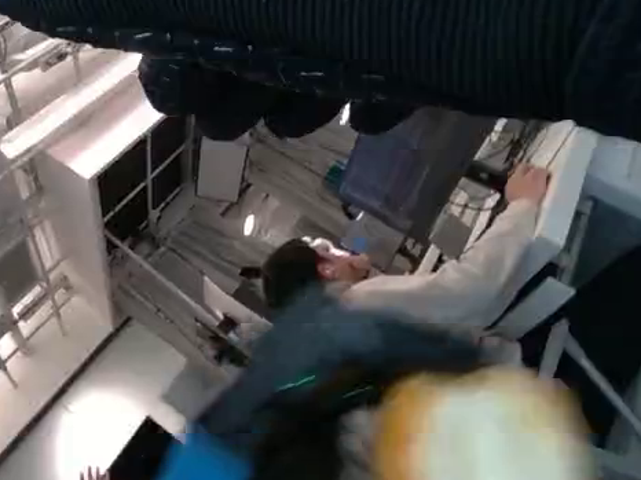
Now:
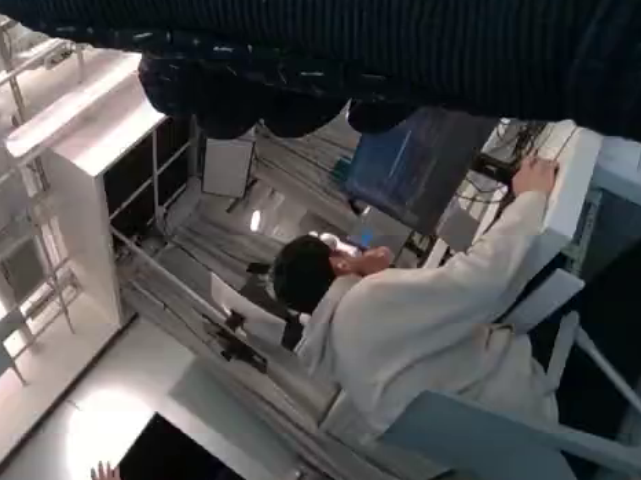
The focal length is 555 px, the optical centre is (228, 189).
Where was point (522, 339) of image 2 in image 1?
[512, 346]
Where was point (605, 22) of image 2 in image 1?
on the gripper
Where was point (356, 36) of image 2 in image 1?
on the gripper
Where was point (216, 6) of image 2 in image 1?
on the gripper
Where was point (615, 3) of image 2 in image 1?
on the gripper
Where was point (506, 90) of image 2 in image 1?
on the gripper
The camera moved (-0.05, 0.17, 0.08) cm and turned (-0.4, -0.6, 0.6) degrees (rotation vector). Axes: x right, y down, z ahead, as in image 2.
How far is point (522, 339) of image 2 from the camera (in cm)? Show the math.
In image 1: (512, 346)
Lens distortion: small
Corrected for the turn = (512, 346) rotated by (0.4, 0.6, -0.6) degrees = (520, 340)
Parallax in x = 520 - 522 = -2 px, too small to triangulate
Depth ≈ 108.8 cm
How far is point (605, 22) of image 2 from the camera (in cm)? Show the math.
In image 1: it moves with the camera, so can't triangulate
Depth ≈ 5.1 cm
